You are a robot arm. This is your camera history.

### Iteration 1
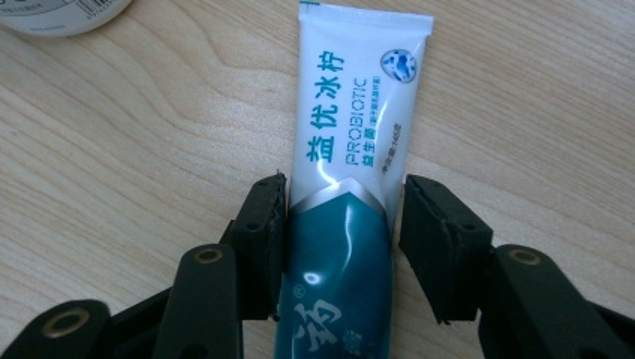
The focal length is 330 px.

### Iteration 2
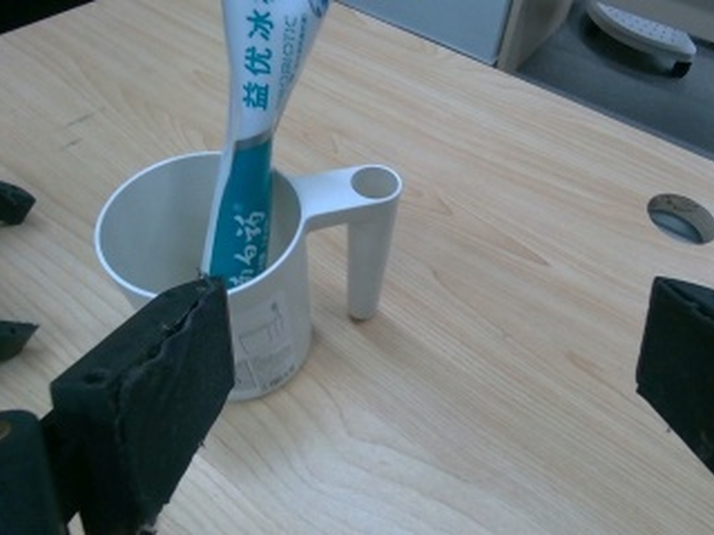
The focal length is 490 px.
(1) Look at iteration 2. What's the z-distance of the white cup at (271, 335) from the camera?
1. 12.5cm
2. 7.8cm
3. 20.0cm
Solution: 3.
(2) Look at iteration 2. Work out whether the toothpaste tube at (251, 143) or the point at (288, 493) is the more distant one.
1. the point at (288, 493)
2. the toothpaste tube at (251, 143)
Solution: 1.
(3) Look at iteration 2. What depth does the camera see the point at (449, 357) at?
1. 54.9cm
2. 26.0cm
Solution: 2.
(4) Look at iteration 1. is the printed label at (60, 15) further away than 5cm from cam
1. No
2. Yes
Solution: 2.
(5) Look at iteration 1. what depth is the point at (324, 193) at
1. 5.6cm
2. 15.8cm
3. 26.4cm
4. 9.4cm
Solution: 4.
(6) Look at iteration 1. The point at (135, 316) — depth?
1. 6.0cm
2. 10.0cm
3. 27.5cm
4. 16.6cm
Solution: 1.
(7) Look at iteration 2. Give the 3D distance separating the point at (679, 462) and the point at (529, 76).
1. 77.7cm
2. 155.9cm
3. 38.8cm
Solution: 2.
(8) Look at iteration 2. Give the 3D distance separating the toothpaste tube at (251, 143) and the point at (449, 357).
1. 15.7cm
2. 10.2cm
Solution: 1.
